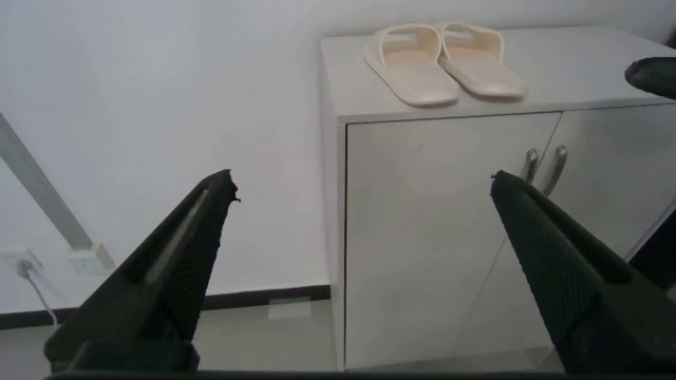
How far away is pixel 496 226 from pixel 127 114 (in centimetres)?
70.7

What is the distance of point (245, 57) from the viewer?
63.4 centimetres

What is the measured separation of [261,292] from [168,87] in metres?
0.647

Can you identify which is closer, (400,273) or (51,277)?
(400,273)

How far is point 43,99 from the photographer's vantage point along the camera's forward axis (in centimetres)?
63.0

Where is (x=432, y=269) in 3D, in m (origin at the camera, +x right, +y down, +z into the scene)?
(0.168, 0.132, 0.597)

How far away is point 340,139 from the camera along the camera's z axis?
39.7cm

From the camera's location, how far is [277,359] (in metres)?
0.976

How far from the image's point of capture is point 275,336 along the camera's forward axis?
1018mm

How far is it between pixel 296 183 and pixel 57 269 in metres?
0.679

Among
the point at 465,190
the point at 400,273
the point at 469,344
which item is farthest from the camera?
the point at 469,344

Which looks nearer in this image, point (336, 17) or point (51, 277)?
point (336, 17)

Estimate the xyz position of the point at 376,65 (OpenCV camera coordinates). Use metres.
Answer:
(0.055, -0.173, 0.465)

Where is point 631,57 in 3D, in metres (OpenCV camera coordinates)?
(0.480, -0.222, 0.550)

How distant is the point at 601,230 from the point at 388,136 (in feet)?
1.524

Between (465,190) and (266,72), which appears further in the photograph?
(266,72)

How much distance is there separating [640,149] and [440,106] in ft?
1.076

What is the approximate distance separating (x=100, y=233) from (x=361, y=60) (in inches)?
29.72

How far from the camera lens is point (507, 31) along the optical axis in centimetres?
65.7

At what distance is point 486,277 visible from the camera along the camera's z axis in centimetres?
63.8

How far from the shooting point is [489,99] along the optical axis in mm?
417

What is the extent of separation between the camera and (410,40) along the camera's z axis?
48.3 centimetres

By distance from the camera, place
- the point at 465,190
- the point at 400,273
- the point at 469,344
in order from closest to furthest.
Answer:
the point at 465,190 → the point at 400,273 → the point at 469,344
